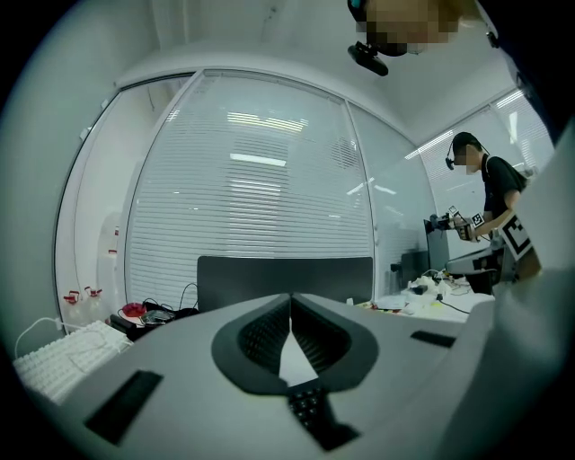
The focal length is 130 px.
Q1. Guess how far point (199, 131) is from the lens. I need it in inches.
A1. around 20.2 in

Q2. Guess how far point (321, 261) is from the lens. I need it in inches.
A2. around 21.6 in

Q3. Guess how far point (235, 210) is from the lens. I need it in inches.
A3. around 20.4 in

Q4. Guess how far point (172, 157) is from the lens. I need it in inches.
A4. around 18.2 in

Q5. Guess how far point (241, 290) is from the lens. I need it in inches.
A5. around 17.7 in

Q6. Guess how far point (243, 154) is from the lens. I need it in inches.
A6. around 22.2 in

